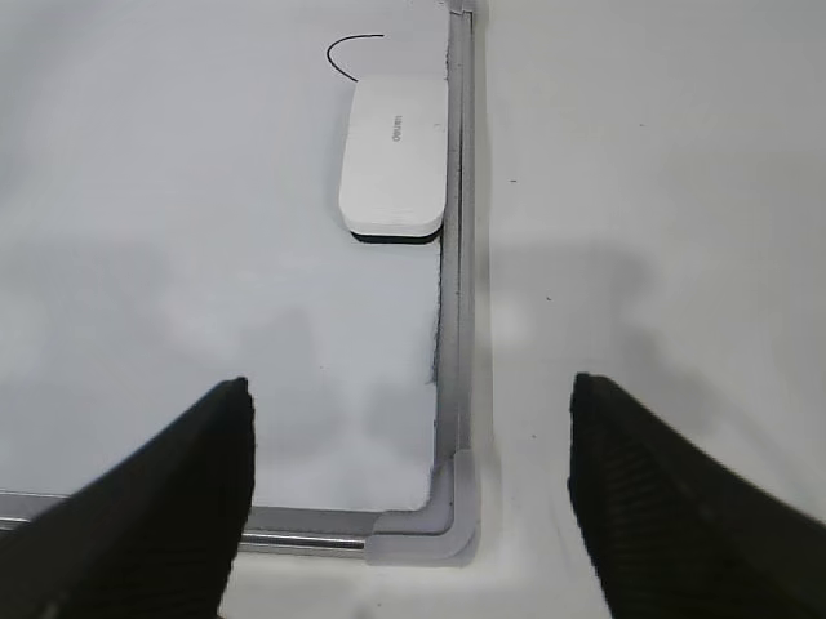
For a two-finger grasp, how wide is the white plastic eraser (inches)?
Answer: 2.4 inches.
